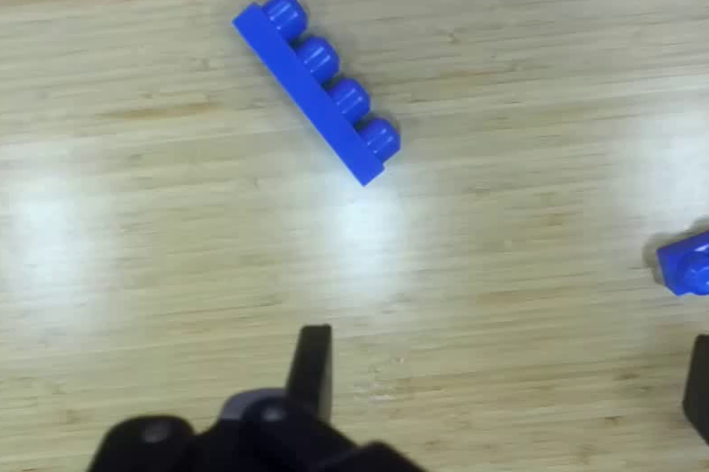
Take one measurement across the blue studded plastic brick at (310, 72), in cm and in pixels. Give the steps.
Real size: about 12.1 cm
Opposite edges: (259, 5), (383, 166)
Size in pixels = sqrt((383 - 259)^2 + (166 - 5)^2) = 203 px
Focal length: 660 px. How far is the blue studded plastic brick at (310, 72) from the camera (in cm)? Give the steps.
Depth = focal length * real size / size in pixels = 660 * 12.1 / 203 = 39.3 cm
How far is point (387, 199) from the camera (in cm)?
46.0
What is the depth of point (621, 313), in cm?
49.2
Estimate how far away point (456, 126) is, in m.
0.445
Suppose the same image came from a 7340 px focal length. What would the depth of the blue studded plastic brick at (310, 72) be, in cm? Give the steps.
Depth = focal length * real size / size in pixels = 7340 * 12.1 / 203 = 437.5 cm
